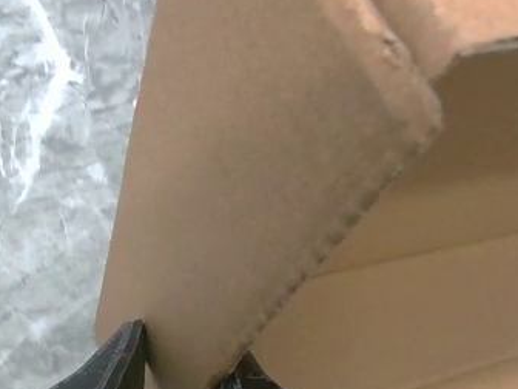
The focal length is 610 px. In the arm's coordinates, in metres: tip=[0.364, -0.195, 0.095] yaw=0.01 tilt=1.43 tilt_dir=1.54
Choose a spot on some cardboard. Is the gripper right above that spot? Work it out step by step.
Cardboard: pixel (517, 218)
Spot straight below the gripper: (180, 339)
Error right in the image ≈ 0.170 m
Error up in the image ≈ 0.106 m
Image right, in the arm's axes = (cos(yaw), sin(yaw)) = (cos(0.01), sin(0.01)) = (1.000, 0.010)
Image up, in the arm's axes = (-sin(yaw), cos(yaw)) = (-0.010, 1.000)
Move = error right × image right + error up × image up = 0.170 × (1.000, 0.010) + 0.106 × (-0.010, 1.000) = (0.169, 0.108) m
New position = tip + move = (0.364, -0.195) + (0.169, 0.108) = (0.533, -0.087) m
Distance to move = √(0.169² + 0.108²) = 0.201 m
Lined up (within 0.02 m)? 0.201 ≥ 0.02, so no
